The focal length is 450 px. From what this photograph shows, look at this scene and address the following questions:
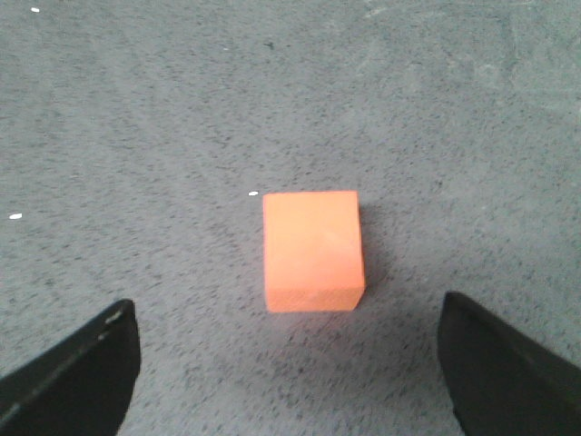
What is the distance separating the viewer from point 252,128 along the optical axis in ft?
1.258

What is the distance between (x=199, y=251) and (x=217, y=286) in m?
0.031

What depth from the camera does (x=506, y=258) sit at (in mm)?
329

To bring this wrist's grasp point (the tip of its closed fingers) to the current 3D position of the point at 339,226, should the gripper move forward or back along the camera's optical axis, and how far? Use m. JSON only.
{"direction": "forward", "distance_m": 0.157}

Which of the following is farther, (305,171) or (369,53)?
(369,53)

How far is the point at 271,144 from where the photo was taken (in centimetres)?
37.6

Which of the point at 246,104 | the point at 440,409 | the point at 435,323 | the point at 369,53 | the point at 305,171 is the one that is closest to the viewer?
the point at 440,409

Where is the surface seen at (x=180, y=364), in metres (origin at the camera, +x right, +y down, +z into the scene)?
(-0.071, 0.103, 0.296)

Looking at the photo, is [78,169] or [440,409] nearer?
[440,409]

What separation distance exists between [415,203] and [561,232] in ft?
0.354

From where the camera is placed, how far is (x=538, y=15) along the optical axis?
0.444 meters

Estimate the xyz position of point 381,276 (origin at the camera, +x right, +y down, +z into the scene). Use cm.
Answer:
(6.8, 5.0, 32.3)

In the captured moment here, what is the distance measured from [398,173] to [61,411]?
0.320 metres

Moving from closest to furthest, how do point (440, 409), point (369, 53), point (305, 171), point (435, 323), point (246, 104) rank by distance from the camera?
point (440, 409), point (435, 323), point (305, 171), point (246, 104), point (369, 53)

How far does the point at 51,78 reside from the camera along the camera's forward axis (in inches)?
16.10

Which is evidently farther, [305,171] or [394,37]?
[394,37]

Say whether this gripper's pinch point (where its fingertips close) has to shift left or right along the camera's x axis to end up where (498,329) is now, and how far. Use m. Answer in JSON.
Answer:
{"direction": "right", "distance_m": 0.041}

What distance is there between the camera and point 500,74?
1.341 ft

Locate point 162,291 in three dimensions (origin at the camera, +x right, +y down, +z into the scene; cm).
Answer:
(-8.9, 5.9, 31.9)

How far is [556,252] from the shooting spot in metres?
0.330

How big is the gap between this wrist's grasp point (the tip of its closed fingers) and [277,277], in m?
0.143

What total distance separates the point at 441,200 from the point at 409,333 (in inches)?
4.29

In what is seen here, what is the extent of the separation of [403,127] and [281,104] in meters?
0.107

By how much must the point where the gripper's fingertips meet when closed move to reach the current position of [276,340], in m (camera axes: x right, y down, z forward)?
(-0.010, 0.058, 0.186)

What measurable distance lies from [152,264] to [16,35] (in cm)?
28.4

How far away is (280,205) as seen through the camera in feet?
0.919

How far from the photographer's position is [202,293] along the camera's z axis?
31.8cm
